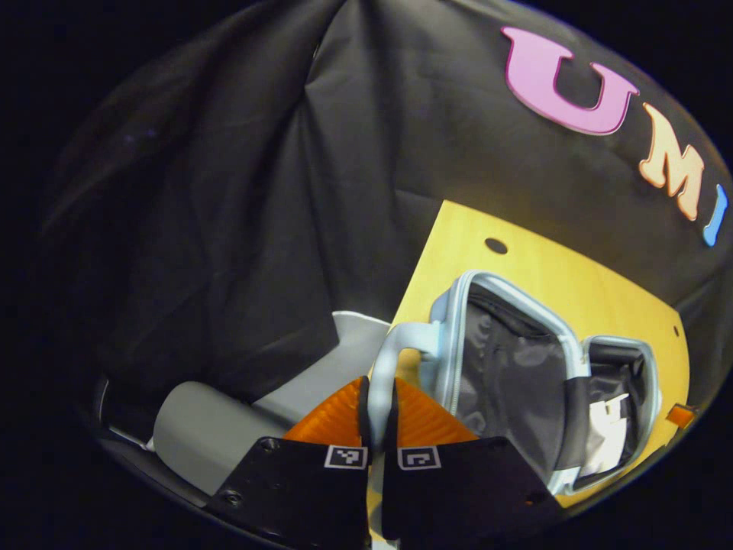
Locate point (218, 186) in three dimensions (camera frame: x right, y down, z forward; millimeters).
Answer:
(-291, -195, 385)

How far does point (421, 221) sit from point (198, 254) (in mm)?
555

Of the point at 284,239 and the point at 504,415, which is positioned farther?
the point at 284,239

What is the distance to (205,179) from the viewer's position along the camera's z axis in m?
0.35

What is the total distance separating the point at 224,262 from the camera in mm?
470

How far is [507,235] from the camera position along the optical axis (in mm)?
495

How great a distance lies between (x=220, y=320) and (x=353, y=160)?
54.5cm

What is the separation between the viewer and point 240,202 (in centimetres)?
44.3

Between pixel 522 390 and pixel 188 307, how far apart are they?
0.61 metres

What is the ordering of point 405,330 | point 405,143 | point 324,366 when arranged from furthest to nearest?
point 324,366 > point 405,143 > point 405,330

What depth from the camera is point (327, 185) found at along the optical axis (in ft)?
1.94

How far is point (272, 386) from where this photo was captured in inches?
28.17

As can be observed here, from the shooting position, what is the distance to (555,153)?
0.34 m

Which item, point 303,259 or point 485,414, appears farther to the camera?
point 303,259

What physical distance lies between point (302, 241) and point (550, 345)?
592 mm

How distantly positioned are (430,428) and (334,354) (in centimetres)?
82.9

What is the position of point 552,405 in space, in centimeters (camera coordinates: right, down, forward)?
(21.5, 17.4, 18.3)

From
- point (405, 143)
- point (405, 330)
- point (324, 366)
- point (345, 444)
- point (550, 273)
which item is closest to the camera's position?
point (345, 444)

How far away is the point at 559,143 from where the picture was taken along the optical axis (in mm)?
319

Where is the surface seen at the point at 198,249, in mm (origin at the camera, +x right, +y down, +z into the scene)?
(-340, -60, 405)

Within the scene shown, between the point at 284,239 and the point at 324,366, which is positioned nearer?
the point at 284,239

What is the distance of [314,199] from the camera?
610 mm

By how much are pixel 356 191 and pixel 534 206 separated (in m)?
0.46
